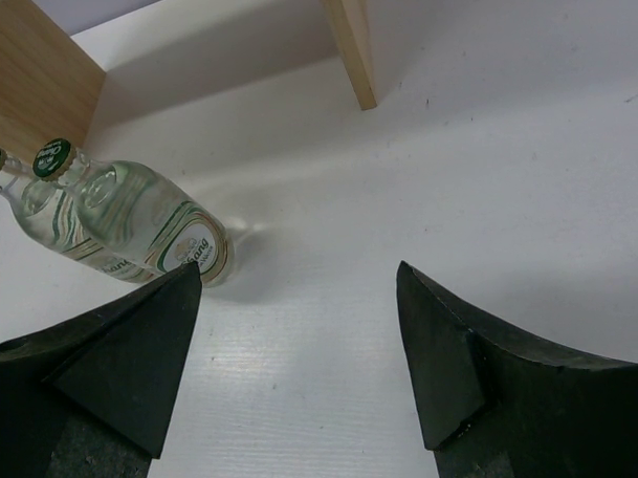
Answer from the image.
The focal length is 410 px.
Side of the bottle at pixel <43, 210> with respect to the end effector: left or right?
left
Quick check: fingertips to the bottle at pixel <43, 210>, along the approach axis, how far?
about 4.2 in
